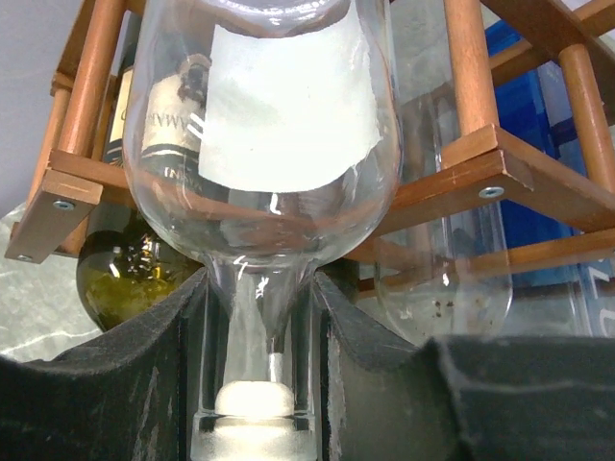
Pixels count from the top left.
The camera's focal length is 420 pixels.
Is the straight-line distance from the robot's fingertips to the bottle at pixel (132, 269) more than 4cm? Yes
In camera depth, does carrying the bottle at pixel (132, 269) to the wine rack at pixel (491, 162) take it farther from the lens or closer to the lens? Closer
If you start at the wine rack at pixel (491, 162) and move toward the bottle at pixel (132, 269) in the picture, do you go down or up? Down
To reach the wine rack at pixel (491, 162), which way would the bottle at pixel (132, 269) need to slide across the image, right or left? Right
